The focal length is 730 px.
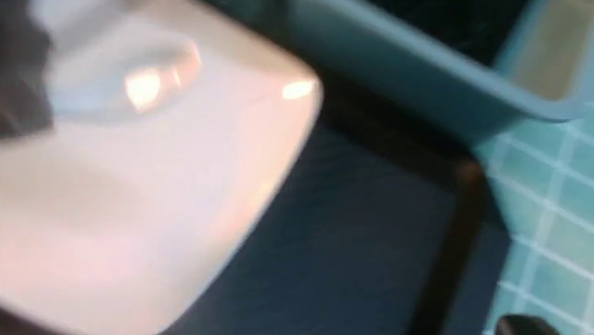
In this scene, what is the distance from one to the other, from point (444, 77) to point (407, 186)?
0.081m

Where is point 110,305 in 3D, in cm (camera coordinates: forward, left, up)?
(40.0, 10.1, -7.5)

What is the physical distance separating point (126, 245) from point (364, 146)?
7.17 inches

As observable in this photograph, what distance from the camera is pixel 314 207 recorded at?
0.481m

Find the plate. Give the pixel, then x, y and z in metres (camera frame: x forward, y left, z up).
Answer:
(106, 222), at (0.434, 0.112, -0.032)

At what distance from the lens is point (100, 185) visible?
0.447 metres

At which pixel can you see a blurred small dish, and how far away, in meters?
[130, 76], 0.493 meters

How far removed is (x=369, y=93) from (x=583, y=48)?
0.149 meters

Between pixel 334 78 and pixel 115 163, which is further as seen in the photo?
pixel 334 78

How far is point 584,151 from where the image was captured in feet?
1.875

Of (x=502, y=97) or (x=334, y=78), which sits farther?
(x=334, y=78)

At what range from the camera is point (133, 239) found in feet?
1.417

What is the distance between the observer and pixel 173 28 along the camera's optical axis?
51.7 cm

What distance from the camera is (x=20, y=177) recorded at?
43.7 centimetres

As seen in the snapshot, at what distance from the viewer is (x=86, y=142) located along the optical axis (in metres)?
0.460

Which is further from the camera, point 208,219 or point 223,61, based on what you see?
point 223,61

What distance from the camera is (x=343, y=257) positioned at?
18.34 inches

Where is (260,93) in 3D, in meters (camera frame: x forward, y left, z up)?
(0.502, 0.025, 0.051)
